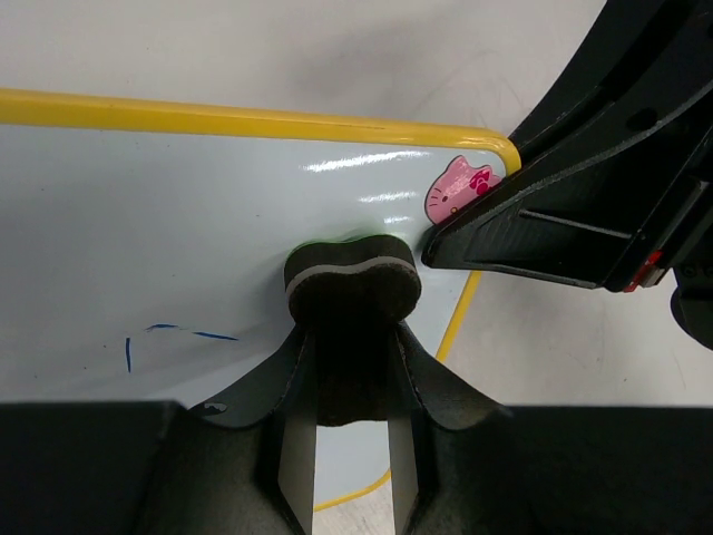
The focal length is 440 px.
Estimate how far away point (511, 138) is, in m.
0.155
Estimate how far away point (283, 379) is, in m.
0.092
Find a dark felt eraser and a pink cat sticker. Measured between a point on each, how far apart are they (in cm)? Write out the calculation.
Dark felt eraser: at (351, 278), depth ≈ 11.9 cm
Pink cat sticker: at (456, 188), depth ≈ 13.8 cm
Difference in the image plane ≈ 4.3 cm
Depth difference = 13.8 - 11.9 = 1.9 cm
Total distance = √(difference in the image plane² + depth difference²) = √(4.3² + 1.9²) = 4.7 cm
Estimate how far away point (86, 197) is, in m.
0.103
